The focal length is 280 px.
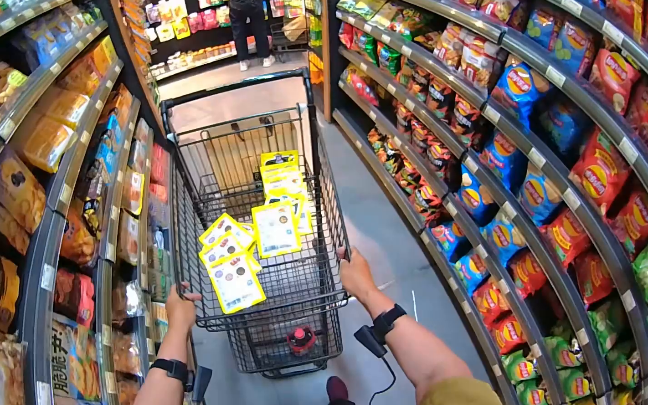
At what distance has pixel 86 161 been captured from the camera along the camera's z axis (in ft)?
3.024

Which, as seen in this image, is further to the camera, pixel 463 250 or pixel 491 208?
pixel 463 250

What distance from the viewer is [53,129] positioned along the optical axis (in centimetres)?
63.1

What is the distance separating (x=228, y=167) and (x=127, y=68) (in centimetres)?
134.5

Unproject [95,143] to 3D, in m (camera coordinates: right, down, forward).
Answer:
(-1.107, -0.289, 1.015)

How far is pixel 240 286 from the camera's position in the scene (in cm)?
68.7

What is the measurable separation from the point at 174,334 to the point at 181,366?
6.1 cm

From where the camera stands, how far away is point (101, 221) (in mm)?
779

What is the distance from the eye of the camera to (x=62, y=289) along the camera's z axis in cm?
50.2

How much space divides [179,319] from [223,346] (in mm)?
993

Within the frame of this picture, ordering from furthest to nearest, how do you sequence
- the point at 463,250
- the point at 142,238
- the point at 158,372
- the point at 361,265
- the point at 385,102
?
the point at 385,102
the point at 463,250
the point at 142,238
the point at 361,265
the point at 158,372

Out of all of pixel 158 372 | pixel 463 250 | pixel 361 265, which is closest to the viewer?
pixel 158 372

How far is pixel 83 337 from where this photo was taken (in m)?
0.490

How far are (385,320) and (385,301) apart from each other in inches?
1.48

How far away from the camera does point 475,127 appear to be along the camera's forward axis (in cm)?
103.4

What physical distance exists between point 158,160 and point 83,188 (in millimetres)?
865

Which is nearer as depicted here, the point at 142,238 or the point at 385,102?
the point at 142,238

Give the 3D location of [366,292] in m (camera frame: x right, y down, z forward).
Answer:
(0.079, 0.159, 0.480)

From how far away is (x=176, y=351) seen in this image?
377mm

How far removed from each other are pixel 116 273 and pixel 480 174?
1598 millimetres

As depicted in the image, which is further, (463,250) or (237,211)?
(463,250)

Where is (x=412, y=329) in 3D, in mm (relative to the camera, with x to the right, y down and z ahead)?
(141, 192, 384)

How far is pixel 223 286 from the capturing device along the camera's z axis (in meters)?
0.684
